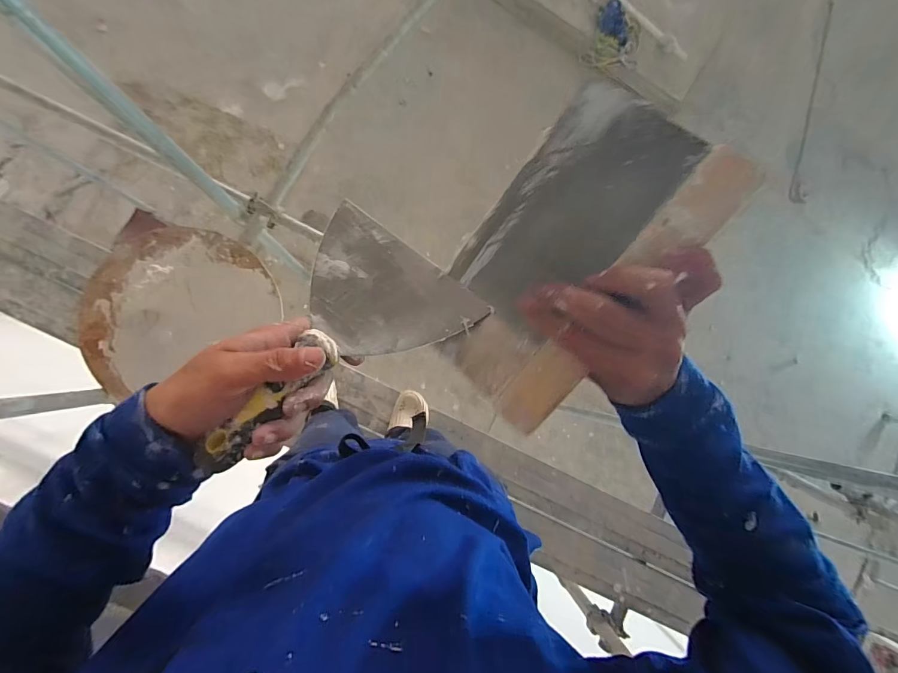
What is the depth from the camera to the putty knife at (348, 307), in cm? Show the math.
Edge pixels: (387, 229), (205, 476)
Physical size parallel to the image plane: about 21.4 cm
Size in pixels = sqrt((387 - 205)^2 + (476 - 229)^2) = 307 px
Focal length: about 410 px
Depth = focal length * physical size / size in pixels = 410 * 21.4 / 307 = 28.6 cm
